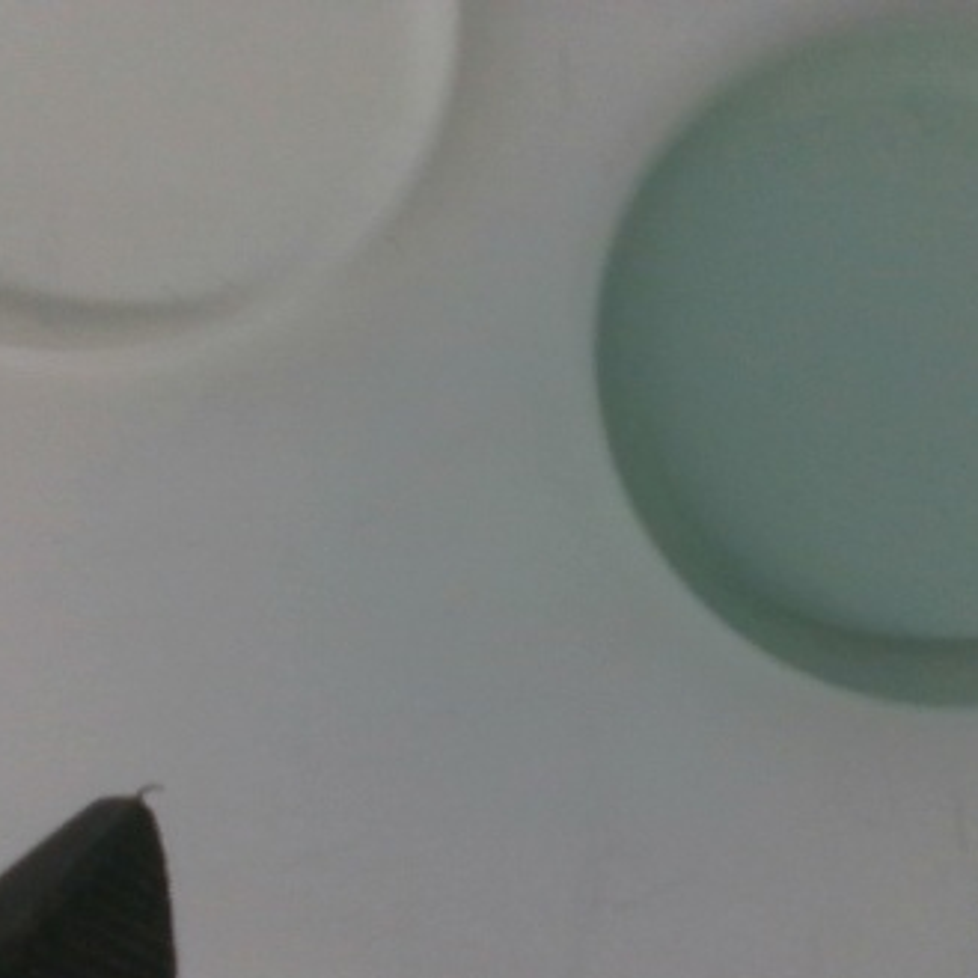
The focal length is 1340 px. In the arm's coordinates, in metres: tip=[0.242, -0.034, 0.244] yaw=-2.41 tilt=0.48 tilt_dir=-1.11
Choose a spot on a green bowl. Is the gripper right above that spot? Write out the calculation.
Green bowl: at (940, 355)
Where the gripper would land: (438, 749)
Error right in the picture ≈ 0.139 m
Error up in the picture ≈ 0.102 m
Picture right, in the arm's axes = (cos(yaw), sin(yaw)) = (cos(-2.41), sin(-2.41)) = (-0.744, -0.668)
Picture up, in the arm's axes = (-sin(yaw), cos(yaw)) = (0.668, -0.744)
Move = error right × picture right + error up × picture up = 0.139 × (-0.744, -0.668) + 0.102 × (0.668, -0.744) = (-0.035, -0.169) m
Target = tip + move = (0.242, -0.034) + (-0.035, -0.169) = (0.207, -0.203) m
Distance to move = √((-0.035)² + (-0.169)²) = 0.173 m
Lined up (within 0.02 m)? 0.173 ≥ 0.02, so no
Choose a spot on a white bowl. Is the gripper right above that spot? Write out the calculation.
White bowl: at (75, 150)
Where the gripper would land: (438, 749)
Error right in the picture ≈ -0.091 m
Error up in the picture ≈ 0.159 m
Picture right, in the arm's axes = (cos(yaw), sin(yaw)) = (cos(-2.41), sin(-2.41)) = (-0.744, -0.668)
Picture up, in the arm's axes = (-sin(yaw), cos(yaw)) = (0.668, -0.744)
Move = error right × picture right + error up × picture up = -0.091 × (-0.744, -0.668) + 0.159 × (0.668, -0.744) = (0.174, -0.058) m
Target = tip + move = (0.242, -0.034) + (0.174, -0.058) = (0.416, -0.092) m
Distance to move = √(0.174² + (-0.058)²) = 0.183 m
Lined up (within 0.02 m)? 0.183 ≥ 0.02, so no
